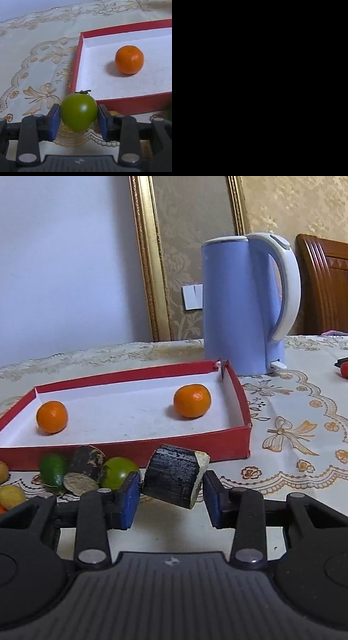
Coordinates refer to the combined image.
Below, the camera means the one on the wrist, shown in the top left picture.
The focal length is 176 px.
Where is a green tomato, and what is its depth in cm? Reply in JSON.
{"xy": [79, 115], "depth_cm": 12.9}
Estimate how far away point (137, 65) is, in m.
0.240
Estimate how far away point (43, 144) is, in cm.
18.7
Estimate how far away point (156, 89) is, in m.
0.217
